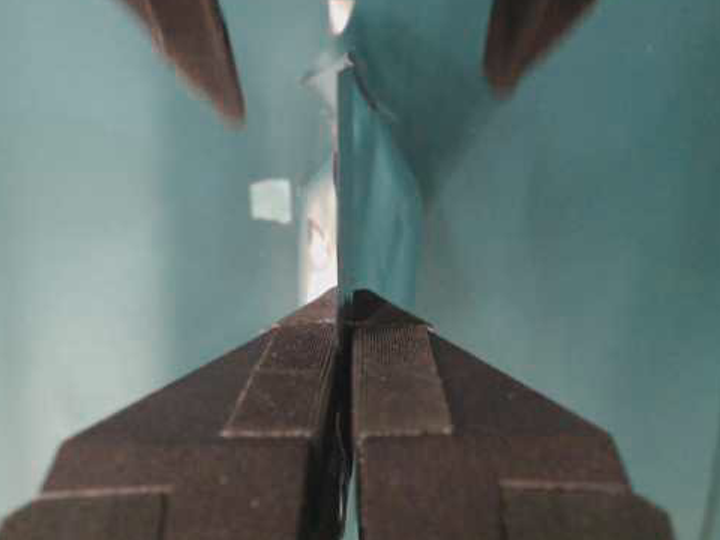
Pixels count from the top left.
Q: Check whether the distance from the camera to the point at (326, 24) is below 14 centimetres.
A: no
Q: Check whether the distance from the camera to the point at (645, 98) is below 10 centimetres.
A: no
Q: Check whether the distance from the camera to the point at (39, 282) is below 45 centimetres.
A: yes
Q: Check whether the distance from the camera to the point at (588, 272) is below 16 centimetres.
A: no
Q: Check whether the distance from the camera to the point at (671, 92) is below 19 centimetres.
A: no
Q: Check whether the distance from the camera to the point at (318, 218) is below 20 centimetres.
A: no
